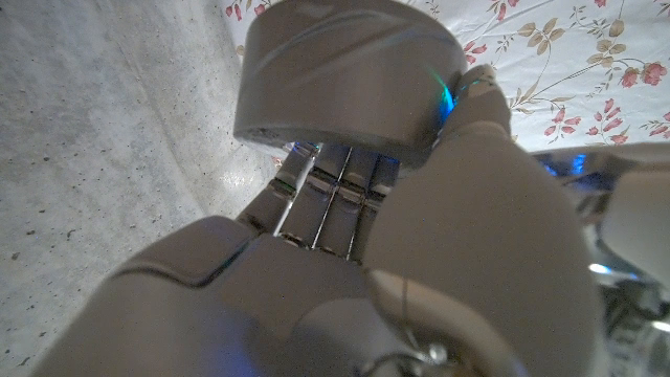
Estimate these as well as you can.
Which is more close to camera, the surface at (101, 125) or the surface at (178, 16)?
It looks like the surface at (101, 125) is nearer.
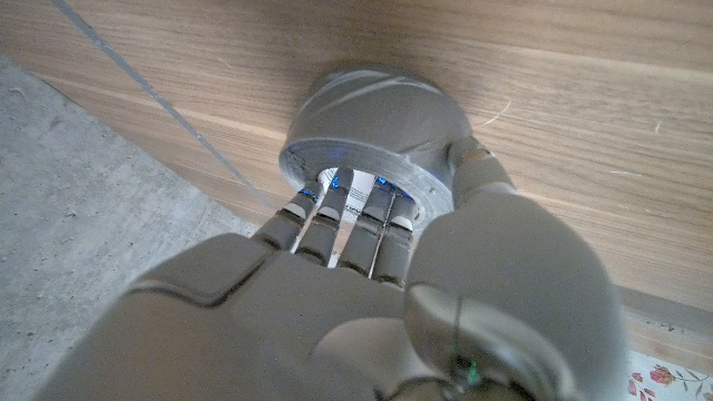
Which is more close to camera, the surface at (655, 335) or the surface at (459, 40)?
It looks like the surface at (459, 40) is nearer.
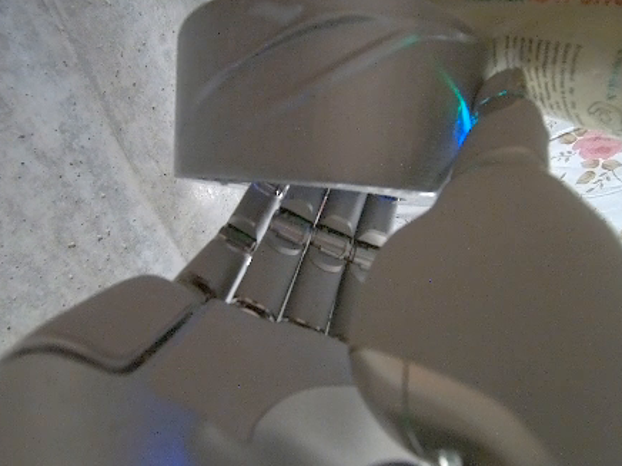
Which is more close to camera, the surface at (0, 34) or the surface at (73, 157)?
It looks like the surface at (0, 34) is nearer.
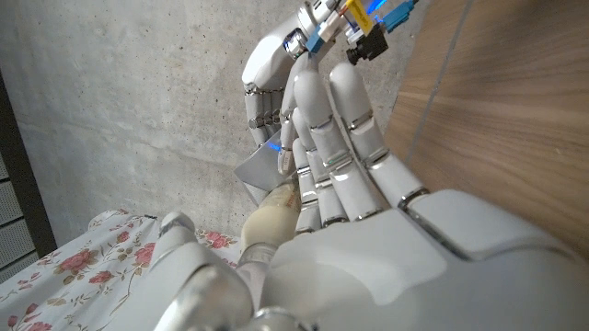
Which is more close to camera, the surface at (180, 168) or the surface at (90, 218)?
It looks like the surface at (180, 168) is nearer.
